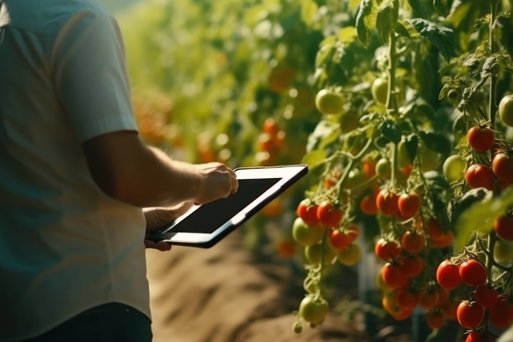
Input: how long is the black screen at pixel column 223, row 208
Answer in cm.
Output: 20 cm end to end.
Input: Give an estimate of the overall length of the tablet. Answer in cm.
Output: I make the tablet about 27 cm.
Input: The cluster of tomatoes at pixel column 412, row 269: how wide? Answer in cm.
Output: About 14 cm, judging by the image.
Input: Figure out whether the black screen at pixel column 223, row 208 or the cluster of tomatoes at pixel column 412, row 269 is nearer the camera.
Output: The black screen is nearer.
